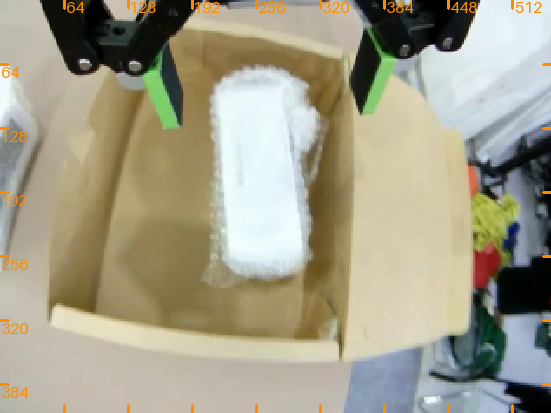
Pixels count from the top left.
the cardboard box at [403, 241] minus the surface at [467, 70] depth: -0.92 meters.
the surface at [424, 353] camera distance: 1.19 meters.
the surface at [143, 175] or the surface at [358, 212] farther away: The surface at [143, 175].
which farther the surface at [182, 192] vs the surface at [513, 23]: The surface at [513, 23].
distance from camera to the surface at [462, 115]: 1.28 meters.
